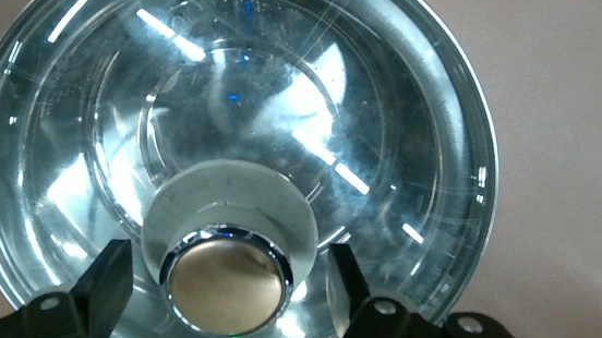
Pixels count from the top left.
Input: Tell me the width of the rounded metal knob in the real world. No need to be exact. Write numbers in words.
Output: Three centimetres.
